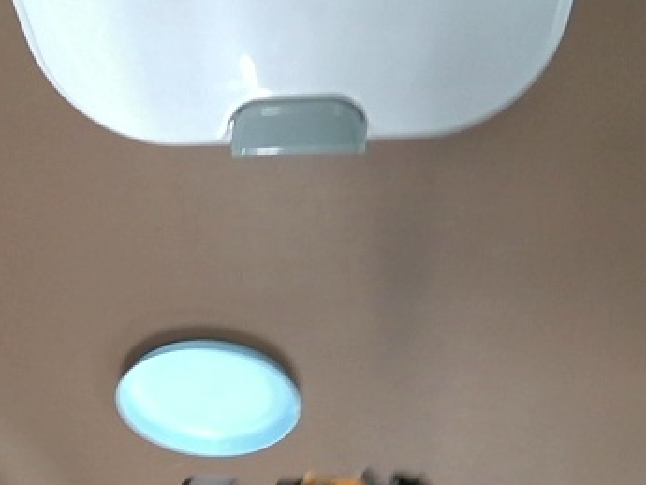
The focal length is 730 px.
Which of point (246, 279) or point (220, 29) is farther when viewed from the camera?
point (246, 279)

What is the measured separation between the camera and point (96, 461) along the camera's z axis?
0.84 m

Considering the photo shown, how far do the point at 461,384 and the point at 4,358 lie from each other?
46.3 cm

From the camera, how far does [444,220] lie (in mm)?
589

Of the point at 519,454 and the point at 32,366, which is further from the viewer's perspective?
the point at 519,454

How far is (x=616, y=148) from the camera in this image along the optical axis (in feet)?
1.79

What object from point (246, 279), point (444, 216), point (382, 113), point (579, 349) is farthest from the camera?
point (579, 349)

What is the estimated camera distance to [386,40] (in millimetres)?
319

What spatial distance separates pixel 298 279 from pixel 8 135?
0.26m

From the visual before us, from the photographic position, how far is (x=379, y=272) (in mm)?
630

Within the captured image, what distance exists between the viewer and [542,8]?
12.29 inches

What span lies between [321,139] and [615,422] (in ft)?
1.95

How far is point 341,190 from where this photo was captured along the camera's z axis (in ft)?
1.87

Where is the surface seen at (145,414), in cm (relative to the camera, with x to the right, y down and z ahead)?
(-19.1, 18.5, 76.0)

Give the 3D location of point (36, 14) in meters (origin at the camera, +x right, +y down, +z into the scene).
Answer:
(-0.123, -0.098, 0.313)

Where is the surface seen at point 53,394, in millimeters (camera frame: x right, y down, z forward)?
(-287, 161, 749)

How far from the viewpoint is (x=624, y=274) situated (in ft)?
2.07

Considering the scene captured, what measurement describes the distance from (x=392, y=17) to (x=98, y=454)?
0.69 metres

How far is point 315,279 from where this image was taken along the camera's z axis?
2.083ft

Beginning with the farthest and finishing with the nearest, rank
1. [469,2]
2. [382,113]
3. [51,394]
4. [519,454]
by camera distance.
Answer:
1. [519,454]
2. [51,394]
3. [382,113]
4. [469,2]

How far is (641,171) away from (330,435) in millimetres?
428

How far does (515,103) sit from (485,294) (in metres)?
0.19
